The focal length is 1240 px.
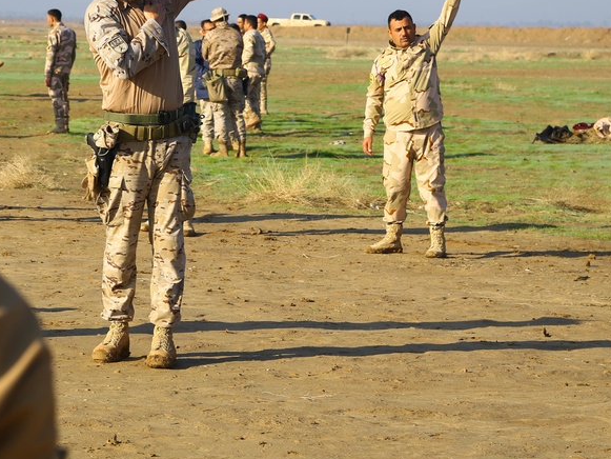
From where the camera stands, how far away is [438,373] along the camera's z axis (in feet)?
24.7

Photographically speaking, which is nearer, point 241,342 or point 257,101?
point 241,342

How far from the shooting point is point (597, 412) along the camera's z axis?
677cm

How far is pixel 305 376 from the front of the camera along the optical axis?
24.1 ft

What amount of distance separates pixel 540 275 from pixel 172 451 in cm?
603

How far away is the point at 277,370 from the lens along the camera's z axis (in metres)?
7.46

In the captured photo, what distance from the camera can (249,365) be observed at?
7543mm

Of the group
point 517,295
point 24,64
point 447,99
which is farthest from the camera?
point 24,64

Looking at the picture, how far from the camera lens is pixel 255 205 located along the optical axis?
1522cm

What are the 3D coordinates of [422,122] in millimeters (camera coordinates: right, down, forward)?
(1077, -987, 11495)

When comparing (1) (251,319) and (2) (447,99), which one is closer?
(1) (251,319)

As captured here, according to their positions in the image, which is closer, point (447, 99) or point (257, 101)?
point (257, 101)

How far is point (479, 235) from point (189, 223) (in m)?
3.10

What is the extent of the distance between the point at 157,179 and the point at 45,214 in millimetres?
7122

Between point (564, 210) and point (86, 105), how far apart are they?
18670mm

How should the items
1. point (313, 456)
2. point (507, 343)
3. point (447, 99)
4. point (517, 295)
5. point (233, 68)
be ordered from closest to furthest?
point (313, 456), point (507, 343), point (517, 295), point (233, 68), point (447, 99)

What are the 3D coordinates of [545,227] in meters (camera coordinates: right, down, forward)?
(2.66, -0.02, 13.89)

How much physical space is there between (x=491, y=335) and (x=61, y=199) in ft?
26.3

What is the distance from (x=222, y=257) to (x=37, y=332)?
32.9ft

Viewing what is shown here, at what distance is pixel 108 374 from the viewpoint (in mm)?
7174

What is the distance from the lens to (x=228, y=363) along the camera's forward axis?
7.57 meters

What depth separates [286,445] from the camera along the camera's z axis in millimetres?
5931

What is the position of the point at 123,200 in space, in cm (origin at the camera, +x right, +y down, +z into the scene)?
(-105, -17, 709)
